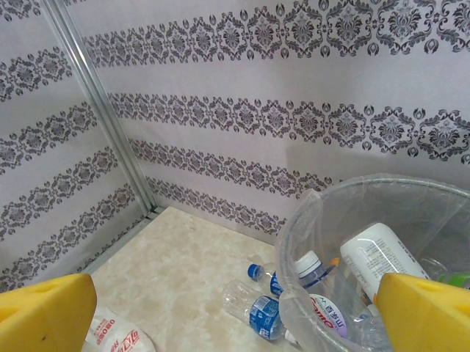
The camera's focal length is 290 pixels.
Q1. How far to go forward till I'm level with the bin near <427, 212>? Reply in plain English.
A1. Only counting the approach direction, the bin near <427, 212> is forward of the fingertip plane by 25.9 cm.

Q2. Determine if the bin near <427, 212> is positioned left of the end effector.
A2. No.

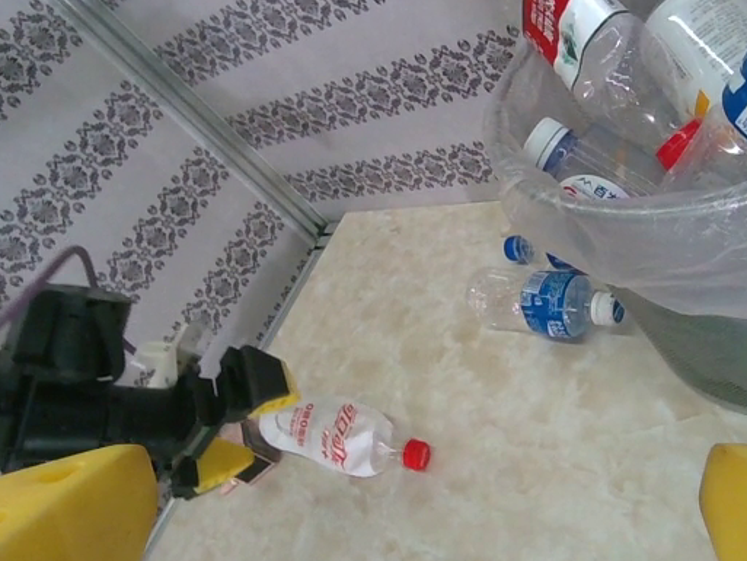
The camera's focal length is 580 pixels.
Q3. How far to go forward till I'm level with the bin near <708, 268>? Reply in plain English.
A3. Only counting the approach direction, the bin near <708, 268> is forward of the fingertip plane by 16.6 cm.

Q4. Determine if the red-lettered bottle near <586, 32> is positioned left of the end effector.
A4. No.

